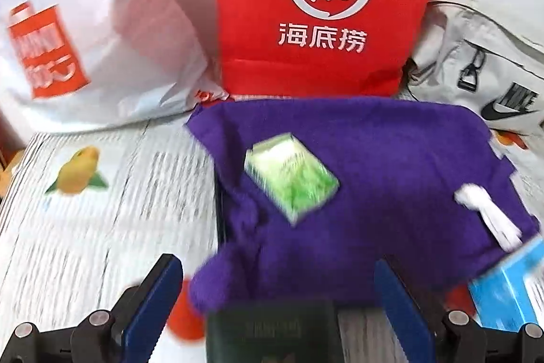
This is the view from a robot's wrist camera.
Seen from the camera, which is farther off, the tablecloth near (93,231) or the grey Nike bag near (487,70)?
That's the grey Nike bag.

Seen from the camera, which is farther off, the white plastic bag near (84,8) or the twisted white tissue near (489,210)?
That's the twisted white tissue.

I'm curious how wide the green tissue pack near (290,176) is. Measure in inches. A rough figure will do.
Approximately 3 in.

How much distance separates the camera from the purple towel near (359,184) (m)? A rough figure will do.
Depth: 0.28 m.

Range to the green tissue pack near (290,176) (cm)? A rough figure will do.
Roughly 25 cm from the viewpoint.

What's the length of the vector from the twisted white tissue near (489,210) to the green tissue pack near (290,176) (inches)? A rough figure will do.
About 8 in, straight-line.

